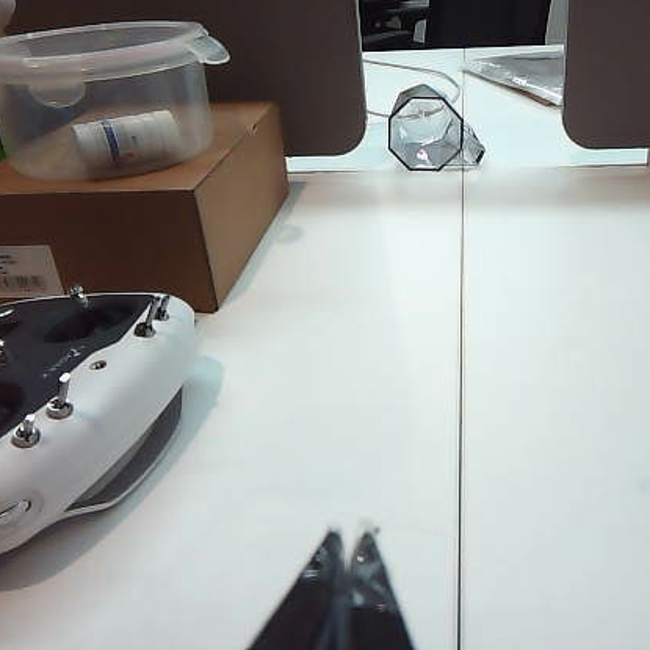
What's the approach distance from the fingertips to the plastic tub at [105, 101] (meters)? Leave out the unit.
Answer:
0.391
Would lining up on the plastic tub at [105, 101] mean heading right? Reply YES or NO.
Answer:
NO
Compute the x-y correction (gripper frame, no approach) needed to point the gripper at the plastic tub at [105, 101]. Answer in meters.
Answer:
0.198 to the left, 0.045 down
